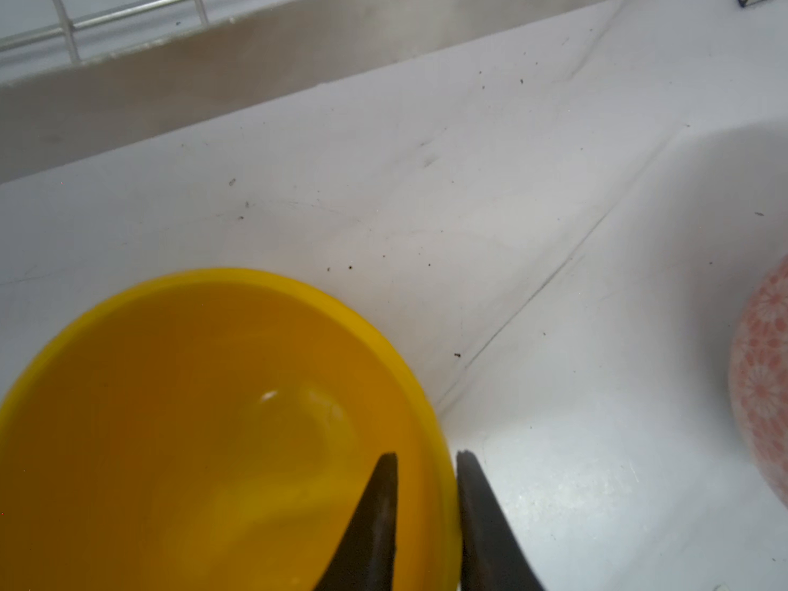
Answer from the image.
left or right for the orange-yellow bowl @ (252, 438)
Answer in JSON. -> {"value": "left"}
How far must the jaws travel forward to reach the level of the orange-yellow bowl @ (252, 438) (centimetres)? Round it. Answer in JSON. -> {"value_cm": 3}
